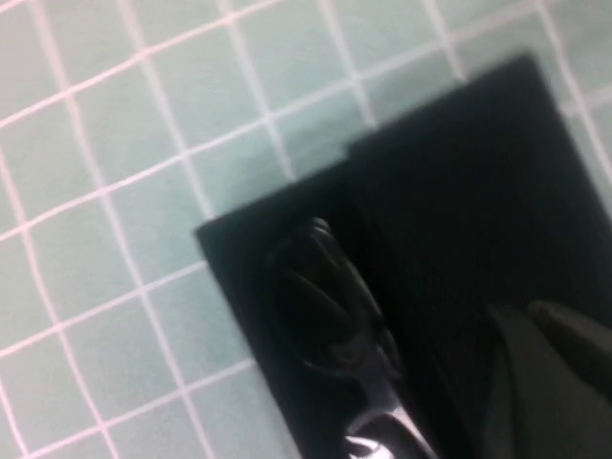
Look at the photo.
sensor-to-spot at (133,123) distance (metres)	0.26
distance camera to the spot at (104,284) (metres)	0.26
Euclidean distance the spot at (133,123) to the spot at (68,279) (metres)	0.08
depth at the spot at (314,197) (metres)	0.22
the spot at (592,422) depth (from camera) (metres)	0.07
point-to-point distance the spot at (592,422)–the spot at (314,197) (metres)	0.15
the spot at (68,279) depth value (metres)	0.26
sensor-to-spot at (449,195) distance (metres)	0.20
